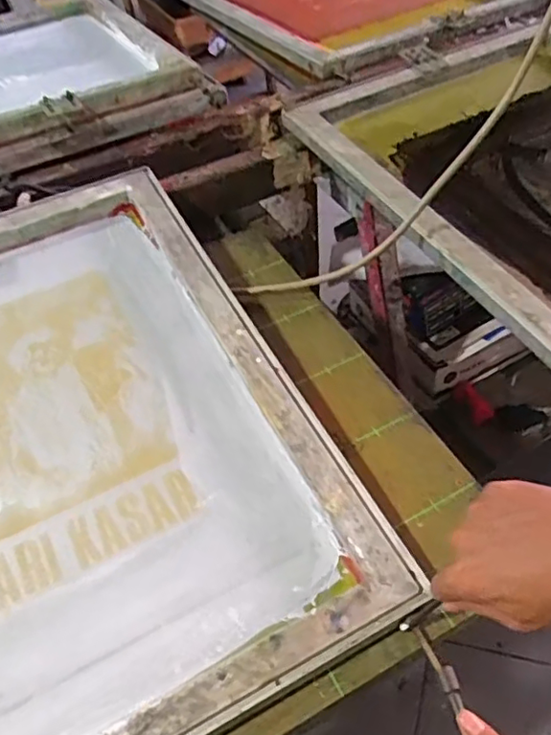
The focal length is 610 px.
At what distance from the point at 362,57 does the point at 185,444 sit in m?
0.875

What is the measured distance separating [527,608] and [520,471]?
1233 mm

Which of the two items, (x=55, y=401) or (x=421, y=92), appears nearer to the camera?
(x=55, y=401)

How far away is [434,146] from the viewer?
92.8 centimetres

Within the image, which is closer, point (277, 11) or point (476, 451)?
point (476, 451)

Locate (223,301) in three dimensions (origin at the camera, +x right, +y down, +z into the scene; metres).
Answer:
(-0.054, -0.071, 0.708)

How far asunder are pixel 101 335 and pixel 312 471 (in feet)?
1.071

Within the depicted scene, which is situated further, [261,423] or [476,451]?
[476,451]

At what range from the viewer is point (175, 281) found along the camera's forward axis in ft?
2.540

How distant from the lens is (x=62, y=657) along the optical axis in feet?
1.630

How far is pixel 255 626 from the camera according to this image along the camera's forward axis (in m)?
0.486

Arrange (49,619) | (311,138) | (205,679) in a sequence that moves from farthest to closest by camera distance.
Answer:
1. (311,138)
2. (49,619)
3. (205,679)

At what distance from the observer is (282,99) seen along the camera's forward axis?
1098mm

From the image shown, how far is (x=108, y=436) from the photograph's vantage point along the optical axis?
63.8 centimetres

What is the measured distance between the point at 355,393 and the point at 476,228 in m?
0.299

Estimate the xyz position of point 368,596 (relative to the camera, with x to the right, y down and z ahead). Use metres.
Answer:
(0.074, 0.182, 0.459)

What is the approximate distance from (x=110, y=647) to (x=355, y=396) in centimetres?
33.3

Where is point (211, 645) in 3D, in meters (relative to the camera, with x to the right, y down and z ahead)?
(-0.051, 0.225, 0.479)

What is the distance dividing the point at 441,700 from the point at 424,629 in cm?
91.8

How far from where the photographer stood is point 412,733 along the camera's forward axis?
118.0 cm

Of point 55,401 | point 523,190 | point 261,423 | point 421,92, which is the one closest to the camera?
point 261,423

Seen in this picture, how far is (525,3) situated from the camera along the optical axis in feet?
4.384

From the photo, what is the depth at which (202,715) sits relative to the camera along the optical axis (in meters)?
0.423
